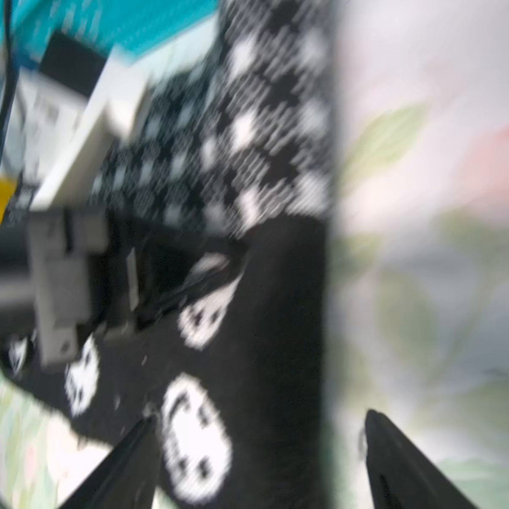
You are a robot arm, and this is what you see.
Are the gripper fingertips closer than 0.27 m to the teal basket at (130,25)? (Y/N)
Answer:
N
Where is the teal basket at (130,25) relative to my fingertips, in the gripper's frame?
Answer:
left 0.132 m, up 0.161 m, forward 0.313 m
